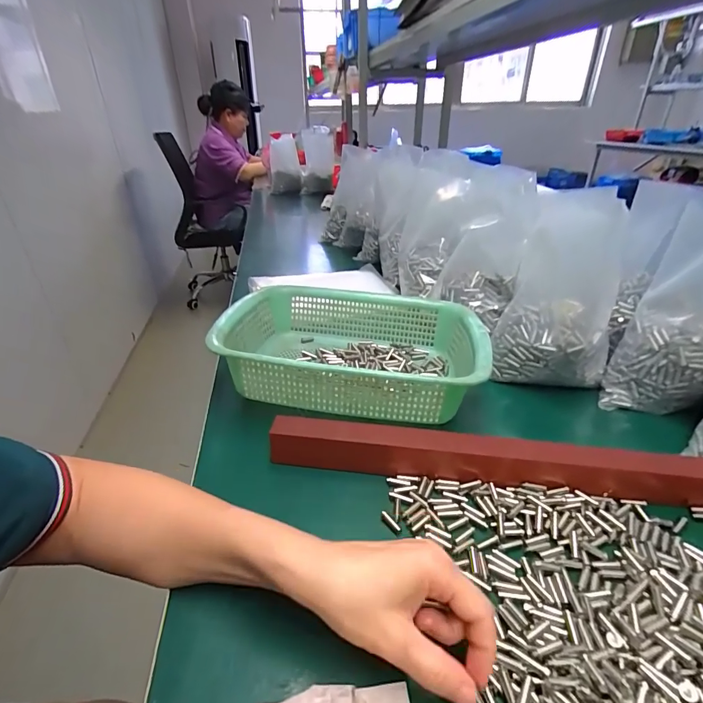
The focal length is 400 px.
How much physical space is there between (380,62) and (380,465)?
1372mm

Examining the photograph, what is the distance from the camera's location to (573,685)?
0.733 feet

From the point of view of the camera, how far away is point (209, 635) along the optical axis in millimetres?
252

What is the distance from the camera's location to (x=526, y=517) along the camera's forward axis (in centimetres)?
33.3

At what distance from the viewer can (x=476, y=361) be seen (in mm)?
412

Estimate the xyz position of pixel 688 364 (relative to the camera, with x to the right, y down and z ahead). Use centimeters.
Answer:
(34.8, 1.3, 41.5)

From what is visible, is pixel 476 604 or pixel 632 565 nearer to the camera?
pixel 476 604

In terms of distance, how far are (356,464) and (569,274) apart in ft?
1.188

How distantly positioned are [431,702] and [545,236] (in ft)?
1.533

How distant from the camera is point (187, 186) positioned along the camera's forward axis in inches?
86.34

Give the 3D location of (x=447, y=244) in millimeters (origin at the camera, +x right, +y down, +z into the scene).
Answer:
(162, -181, 680)

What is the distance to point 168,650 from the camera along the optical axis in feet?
0.802

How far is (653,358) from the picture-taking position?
0.436m

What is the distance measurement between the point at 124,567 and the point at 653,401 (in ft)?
1.762

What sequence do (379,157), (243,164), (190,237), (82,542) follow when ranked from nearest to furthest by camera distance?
(82,542)
(379,157)
(243,164)
(190,237)

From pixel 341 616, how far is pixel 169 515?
0.135 m

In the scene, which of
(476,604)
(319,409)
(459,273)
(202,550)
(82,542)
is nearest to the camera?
(476,604)

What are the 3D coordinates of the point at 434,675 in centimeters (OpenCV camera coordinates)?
(4.3, 16.9, 21.0)

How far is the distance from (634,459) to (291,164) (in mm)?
1588

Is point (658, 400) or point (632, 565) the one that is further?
point (658, 400)

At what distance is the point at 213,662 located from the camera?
24.1 centimetres

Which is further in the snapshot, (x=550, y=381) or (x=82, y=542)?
(x=550, y=381)

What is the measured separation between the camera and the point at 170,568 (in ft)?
0.882
